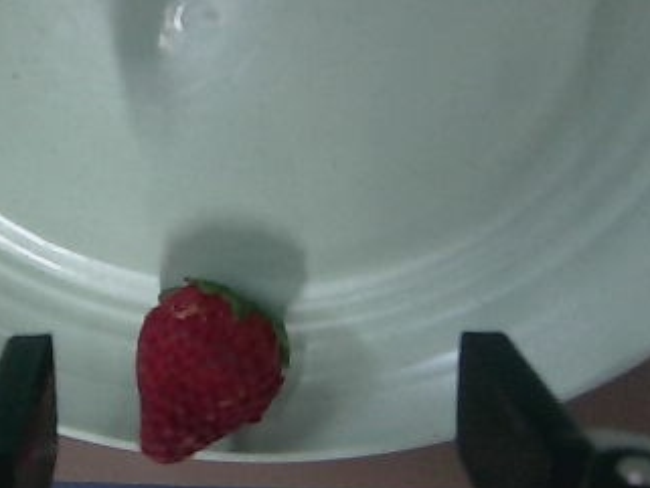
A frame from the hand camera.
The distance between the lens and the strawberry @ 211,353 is 7 in.
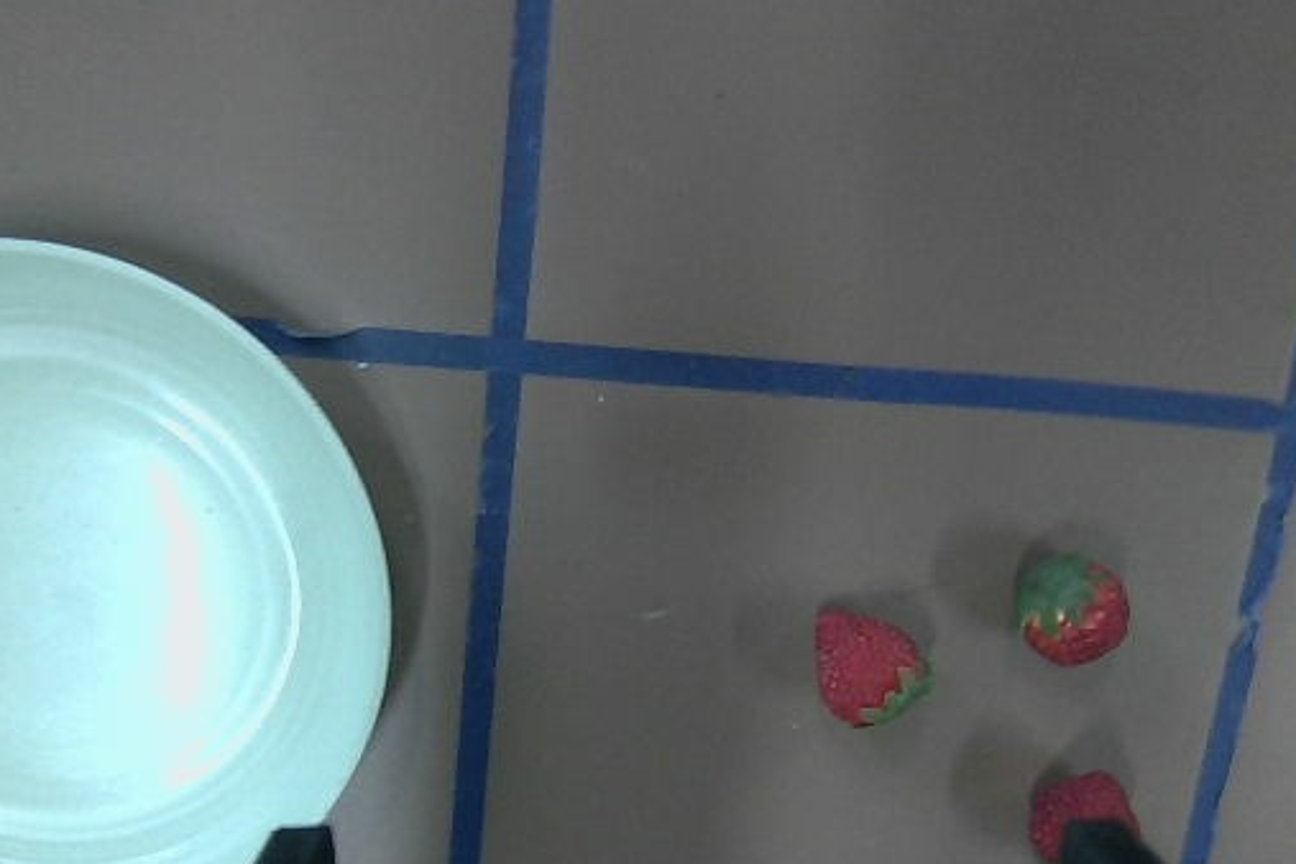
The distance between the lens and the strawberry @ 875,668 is 13 in.
